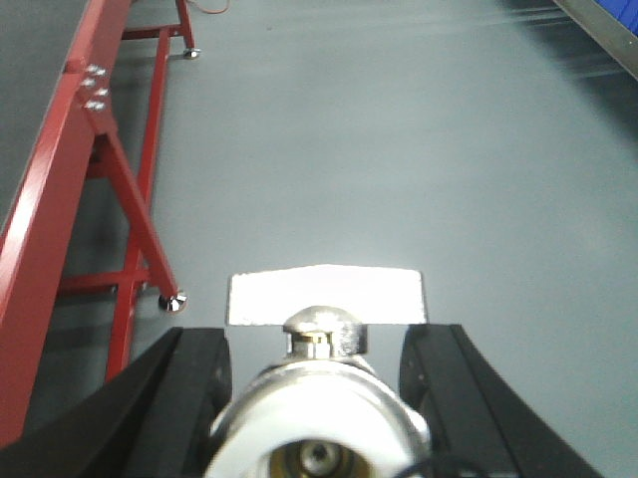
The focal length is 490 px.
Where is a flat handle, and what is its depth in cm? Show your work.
Position in the image: (328, 297)
Opposite edges: (228, 295), (422, 293)
Size in the image = √((422 − 228)² + (295 − 293)²) = 194 px
Physical size ≈ 5.6 cm
Distance = focal length × physical size / size in the image = 490 × 5.6 / 194 = 14.1 cm
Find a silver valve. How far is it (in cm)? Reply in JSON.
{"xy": [319, 412], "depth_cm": 10.0}
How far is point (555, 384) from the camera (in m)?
1.23
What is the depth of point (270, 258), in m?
1.54
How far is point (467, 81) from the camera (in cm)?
203.8
